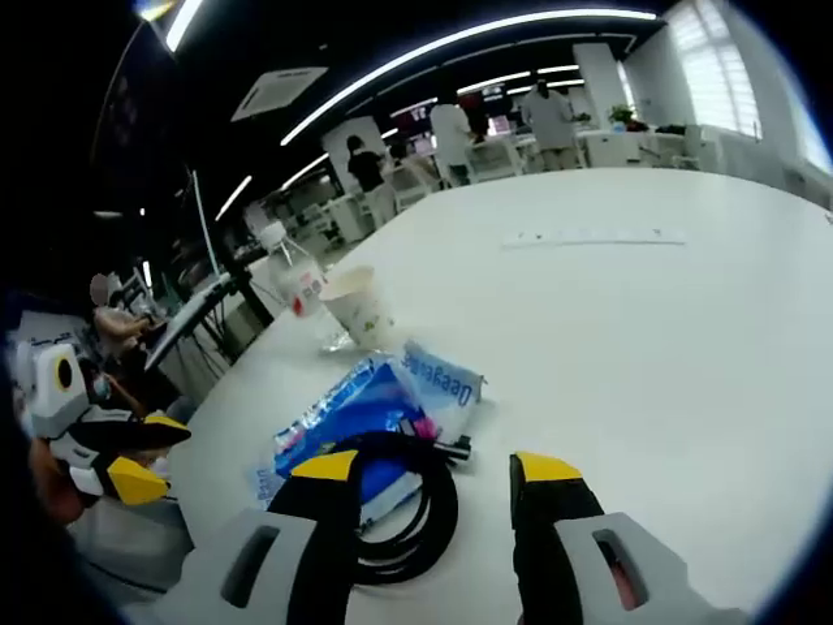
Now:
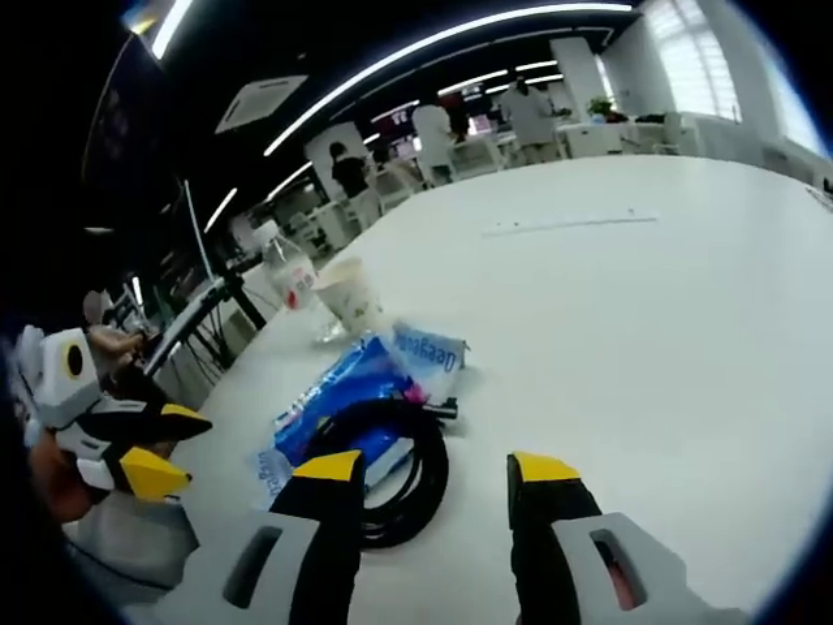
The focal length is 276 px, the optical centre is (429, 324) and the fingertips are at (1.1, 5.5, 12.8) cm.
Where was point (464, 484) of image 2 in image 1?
[474, 525]
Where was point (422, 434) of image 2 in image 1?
[431, 471]
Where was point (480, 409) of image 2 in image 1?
[494, 441]
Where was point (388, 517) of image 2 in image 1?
[394, 554]
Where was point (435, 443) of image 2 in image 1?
[444, 482]
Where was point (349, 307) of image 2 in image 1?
[358, 320]
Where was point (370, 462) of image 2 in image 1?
[374, 494]
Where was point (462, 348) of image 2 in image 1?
[479, 382]
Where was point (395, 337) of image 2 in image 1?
[406, 358]
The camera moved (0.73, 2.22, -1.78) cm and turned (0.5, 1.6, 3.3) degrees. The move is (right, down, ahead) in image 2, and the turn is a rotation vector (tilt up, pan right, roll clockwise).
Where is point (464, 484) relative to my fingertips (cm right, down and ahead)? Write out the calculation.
Same point in image 1: (474, 525)
Lens distortion: too large to triangulate
Depth by eye ≈ 15.1 cm
Right of the camera ≈ 2.2 cm
Down from the camera ≈ 10.0 cm
Offset = (right, down, depth) − fingertips = (2.2, 10.0, 15.1) − (1.1, 5.5, 12.8) = (1.1, 4.5, 2.3) cm
Between the fingers? no
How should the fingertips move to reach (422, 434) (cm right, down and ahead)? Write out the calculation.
Same point in image 1: (431, 471)
Lens distortion: too large to triangulate
Depth by eye ≈ 16.9 cm
Right of the camera ≈ -0.5 cm
Down from the camera ≈ 7.1 cm
Offset = (right, down, depth) − fingertips = (-0.5, 7.1, 16.9) − (1.1, 5.5, 12.8) = (-1.6, 1.6, 4.1) cm
Between the fingers? no
